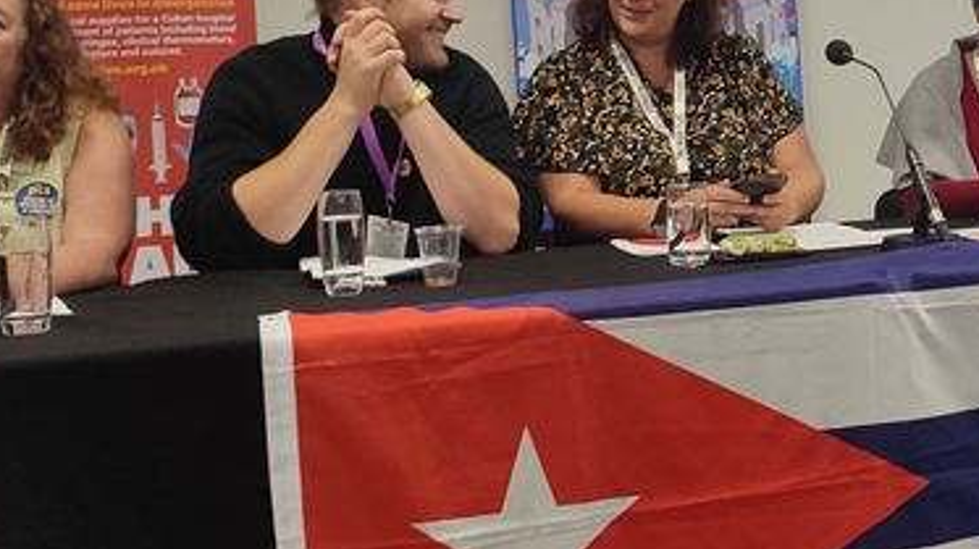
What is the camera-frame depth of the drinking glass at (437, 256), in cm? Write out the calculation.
Opposite edges: (437, 224), (437, 288)
Actual span across the view ≈ 8.3 cm
Span in pixels = 288 - 224 = 64 px
Focal length ≈ 1440 px
Distance from the camera = focal length · actual span / span in pixels = 1440 · 8.3 / 64 = 186.8 cm
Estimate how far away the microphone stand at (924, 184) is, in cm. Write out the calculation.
Opposite edges: (842, 39), (938, 240)
Actual span across the view ≈ 32.8 cm
Span in pixels = √((938 - 842)² + (240 - 39)²) = 223 px
Distance from the camera = focal length · actual span / span in pixels = 1440 · 32.8 / 223 = 211.8 cm
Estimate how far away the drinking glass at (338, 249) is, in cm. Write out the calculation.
Opposite edges: (341, 189), (341, 296)
Actual span across the view ≈ 13.3 cm
Span in pixels = 296 - 189 = 107 px
Distance from the camera = focal length · actual span / span in pixels = 1440 · 13.3 / 107 = 179.0 cm
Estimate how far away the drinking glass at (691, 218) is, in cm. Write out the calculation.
Opposite edges: (686, 177), (691, 269)
Actual span across the view ≈ 12.5 cm
Span in pixels = √((691 - 686)² + (269 - 177)²) = 92 px
Distance from the camera = focal length · actual span / span in pixels = 1440 · 12.5 / 92 = 195.7 cm
